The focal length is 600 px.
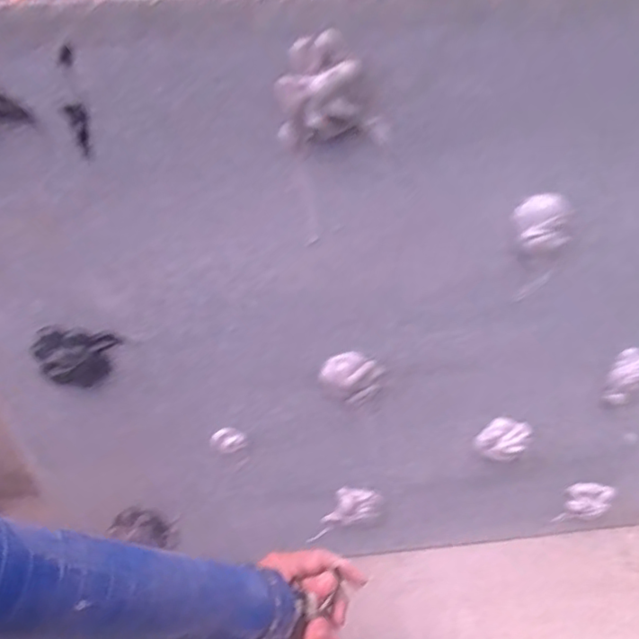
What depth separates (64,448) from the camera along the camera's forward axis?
25.65 inches

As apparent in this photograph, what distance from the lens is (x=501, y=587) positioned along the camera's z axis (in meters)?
0.706

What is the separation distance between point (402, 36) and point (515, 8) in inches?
3.26

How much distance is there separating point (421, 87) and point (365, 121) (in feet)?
0.158

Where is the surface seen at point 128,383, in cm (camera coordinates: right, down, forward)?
(-18.8, 7.1, 61.7)

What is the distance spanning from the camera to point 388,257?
56.9 centimetres

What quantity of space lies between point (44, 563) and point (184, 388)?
37.9cm

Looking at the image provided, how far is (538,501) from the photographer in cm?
72.4

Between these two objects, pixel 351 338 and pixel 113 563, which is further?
pixel 351 338

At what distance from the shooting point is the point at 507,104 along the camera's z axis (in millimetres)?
513

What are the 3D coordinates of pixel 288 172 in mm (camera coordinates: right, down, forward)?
(-23, -109, 530)

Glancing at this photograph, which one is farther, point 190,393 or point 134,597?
point 190,393

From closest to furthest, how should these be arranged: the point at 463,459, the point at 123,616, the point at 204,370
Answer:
1. the point at 123,616
2. the point at 204,370
3. the point at 463,459

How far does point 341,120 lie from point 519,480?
1.500 ft

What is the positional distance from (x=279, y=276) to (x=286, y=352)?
7.9 centimetres

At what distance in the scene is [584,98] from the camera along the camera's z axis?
1.688 ft

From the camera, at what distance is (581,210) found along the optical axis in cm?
55.9

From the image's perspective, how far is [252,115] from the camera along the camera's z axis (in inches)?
20.13

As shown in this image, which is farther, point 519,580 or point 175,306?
point 519,580

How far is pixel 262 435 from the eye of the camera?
658 mm

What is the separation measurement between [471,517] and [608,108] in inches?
18.58

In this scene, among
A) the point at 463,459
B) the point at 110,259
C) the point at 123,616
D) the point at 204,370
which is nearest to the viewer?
the point at 123,616

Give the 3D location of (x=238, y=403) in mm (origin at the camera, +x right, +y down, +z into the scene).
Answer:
(-84, 94, 637)
